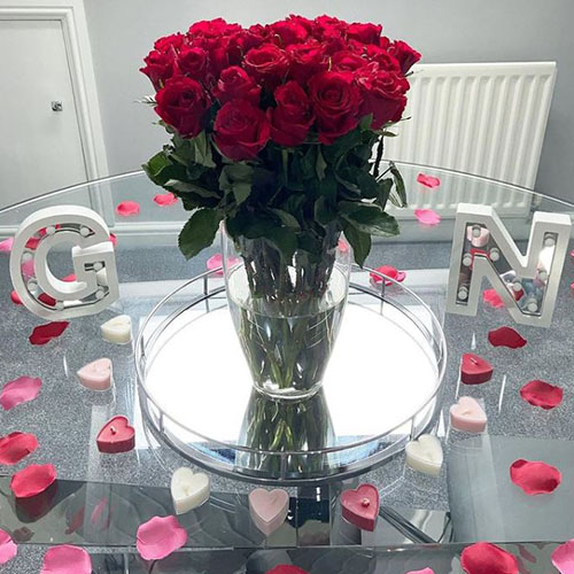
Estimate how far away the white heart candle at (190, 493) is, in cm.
101.7
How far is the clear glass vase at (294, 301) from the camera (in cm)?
108.5
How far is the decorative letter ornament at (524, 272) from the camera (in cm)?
132.6
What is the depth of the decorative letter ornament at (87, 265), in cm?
132.0
